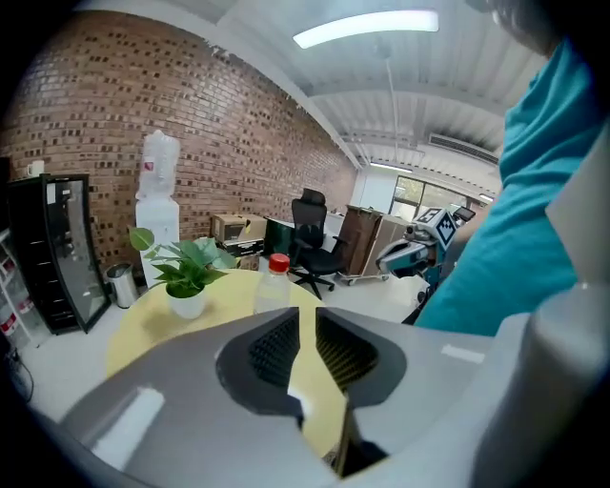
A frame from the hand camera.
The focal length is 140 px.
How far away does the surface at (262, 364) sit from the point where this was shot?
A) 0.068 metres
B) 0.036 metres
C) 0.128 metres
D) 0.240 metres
A) 0.068 metres

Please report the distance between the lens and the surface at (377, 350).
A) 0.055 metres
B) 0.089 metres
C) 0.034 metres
A) 0.055 metres

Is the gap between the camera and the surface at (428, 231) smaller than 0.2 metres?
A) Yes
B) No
B) No

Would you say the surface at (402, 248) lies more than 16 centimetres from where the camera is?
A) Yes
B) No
A) Yes

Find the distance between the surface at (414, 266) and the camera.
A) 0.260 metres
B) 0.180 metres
A) 0.260 metres

